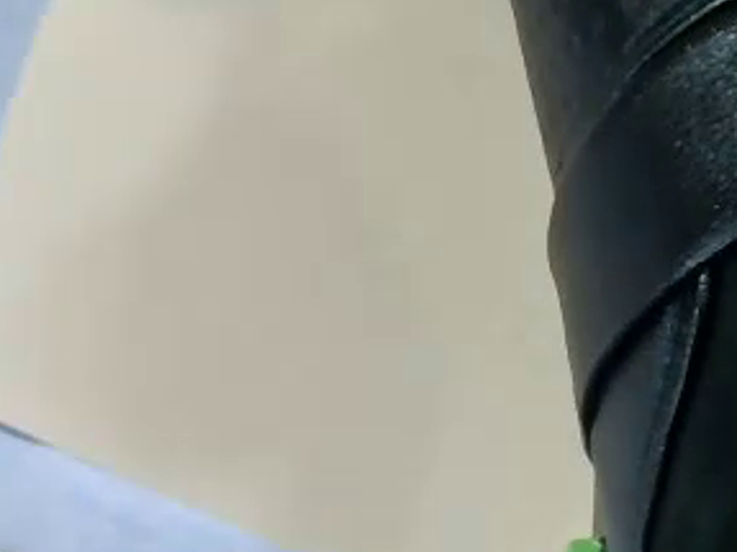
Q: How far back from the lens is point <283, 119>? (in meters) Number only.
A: 0.311
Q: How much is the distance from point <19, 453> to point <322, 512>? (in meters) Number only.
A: 1.202
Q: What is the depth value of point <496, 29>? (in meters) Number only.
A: 0.298
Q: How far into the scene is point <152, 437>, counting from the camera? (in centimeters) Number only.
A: 35.0
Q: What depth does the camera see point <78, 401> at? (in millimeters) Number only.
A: 347
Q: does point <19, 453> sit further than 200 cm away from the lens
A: No.
